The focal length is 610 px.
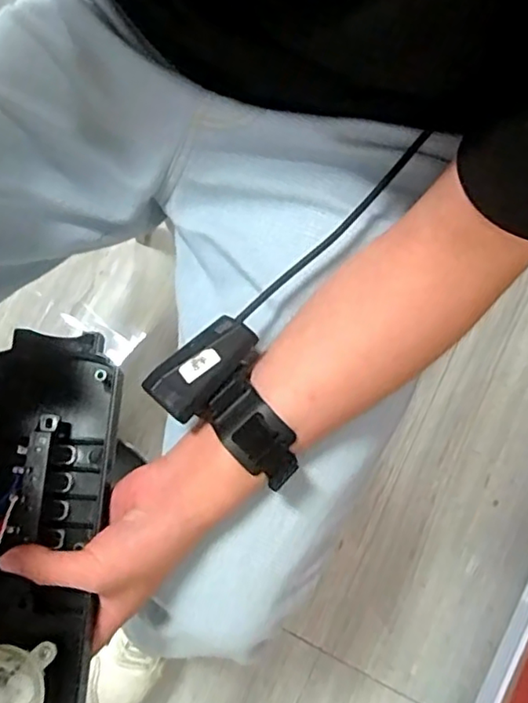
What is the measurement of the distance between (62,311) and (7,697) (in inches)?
27.98

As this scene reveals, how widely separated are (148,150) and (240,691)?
0.780 metres

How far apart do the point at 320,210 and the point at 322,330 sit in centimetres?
9.9

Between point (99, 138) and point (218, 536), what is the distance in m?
0.290

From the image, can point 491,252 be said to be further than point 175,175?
No

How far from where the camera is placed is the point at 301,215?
41.5cm

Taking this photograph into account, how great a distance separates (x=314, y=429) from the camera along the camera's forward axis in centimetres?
36.3

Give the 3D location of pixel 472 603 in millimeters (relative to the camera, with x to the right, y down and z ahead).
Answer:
(303, 366, 915)

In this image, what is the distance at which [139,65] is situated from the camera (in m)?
0.417

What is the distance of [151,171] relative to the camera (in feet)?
1.422

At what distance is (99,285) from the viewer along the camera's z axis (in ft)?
3.233

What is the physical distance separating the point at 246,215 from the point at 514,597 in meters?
0.762

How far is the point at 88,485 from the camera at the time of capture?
15.73 inches

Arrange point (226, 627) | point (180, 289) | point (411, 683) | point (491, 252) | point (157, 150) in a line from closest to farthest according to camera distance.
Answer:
point (491, 252) → point (226, 627) → point (157, 150) → point (180, 289) → point (411, 683)

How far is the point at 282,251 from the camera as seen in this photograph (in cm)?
41.4

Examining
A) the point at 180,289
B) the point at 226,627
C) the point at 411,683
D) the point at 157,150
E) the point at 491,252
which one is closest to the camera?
the point at 491,252

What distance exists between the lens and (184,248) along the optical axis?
47.3 centimetres

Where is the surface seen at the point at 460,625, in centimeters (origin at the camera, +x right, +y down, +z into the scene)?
(28.5, 39.7, 91.0)

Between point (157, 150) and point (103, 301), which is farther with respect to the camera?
point (103, 301)

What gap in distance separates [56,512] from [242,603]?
0.133 m

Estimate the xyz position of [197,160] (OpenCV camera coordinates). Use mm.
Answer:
(-48, -137, 425)

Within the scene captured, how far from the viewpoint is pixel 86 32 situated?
42.4 centimetres

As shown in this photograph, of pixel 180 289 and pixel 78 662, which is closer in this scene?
pixel 78 662
